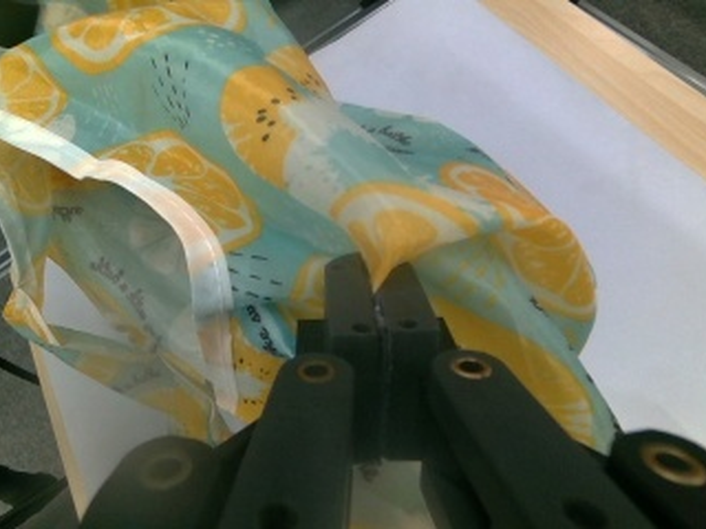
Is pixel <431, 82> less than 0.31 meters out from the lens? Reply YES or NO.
NO.
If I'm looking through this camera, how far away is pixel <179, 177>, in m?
0.11
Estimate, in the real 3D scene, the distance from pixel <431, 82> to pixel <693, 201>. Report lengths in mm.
222
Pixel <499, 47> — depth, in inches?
17
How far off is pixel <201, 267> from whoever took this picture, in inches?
4
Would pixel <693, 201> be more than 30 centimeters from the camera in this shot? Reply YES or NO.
YES.
